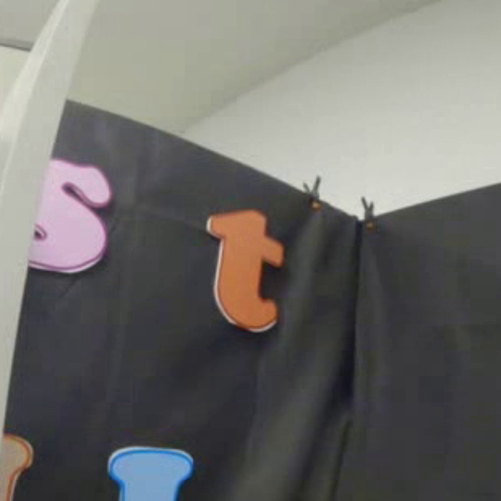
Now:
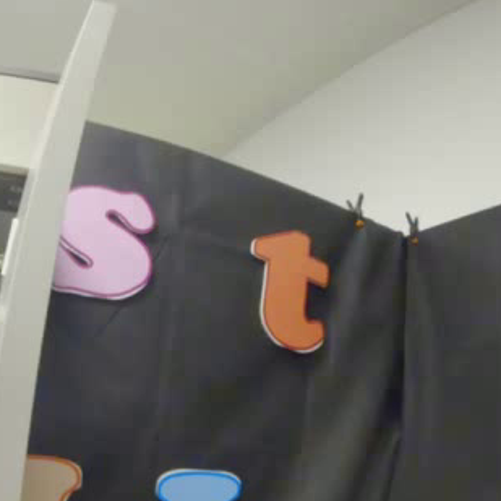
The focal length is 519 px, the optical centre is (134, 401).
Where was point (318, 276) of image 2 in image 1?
[273, 256]
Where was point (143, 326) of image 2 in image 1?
[96, 301]
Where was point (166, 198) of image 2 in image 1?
[123, 173]
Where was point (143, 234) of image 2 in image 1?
[99, 207]
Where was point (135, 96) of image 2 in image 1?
[101, 71]
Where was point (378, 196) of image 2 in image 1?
[335, 181]
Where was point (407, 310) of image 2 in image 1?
[360, 293]
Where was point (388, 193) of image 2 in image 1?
[344, 178]
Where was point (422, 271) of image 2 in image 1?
[375, 256]
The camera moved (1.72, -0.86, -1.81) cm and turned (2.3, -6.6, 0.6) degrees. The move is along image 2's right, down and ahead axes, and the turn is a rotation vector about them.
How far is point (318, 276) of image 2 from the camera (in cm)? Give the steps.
Same point in image 1: (273, 256)
Lens distortion: too large to triangulate
Estimated depth ≈ 100.9 cm
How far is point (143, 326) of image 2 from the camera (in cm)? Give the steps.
Same point in image 1: (96, 301)
Lens distortion: too large to triangulate
Estimated depth ≈ 89.7 cm
